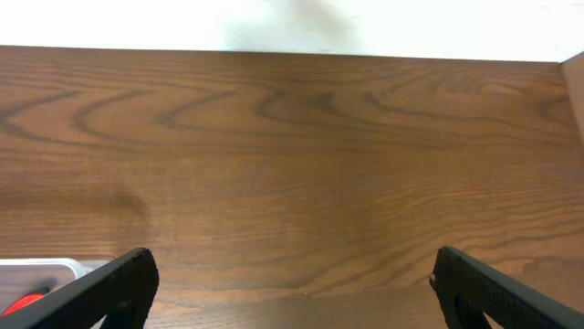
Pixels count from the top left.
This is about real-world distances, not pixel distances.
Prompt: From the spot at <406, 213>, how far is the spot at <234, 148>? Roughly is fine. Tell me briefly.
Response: The distance is about 263 millimetres.

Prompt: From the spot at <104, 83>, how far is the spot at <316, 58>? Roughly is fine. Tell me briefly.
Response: The distance is about 304 millimetres.

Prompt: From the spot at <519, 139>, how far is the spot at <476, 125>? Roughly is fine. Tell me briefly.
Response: The distance is about 79 millimetres.

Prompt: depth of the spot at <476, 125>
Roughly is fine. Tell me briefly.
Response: I'd say 477 millimetres.

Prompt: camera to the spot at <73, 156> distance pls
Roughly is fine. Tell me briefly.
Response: 374 millimetres from the camera.

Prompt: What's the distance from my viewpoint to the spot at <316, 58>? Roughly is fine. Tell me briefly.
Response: Looks like 458 millimetres.

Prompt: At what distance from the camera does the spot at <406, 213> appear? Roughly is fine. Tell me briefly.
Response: 426 millimetres.

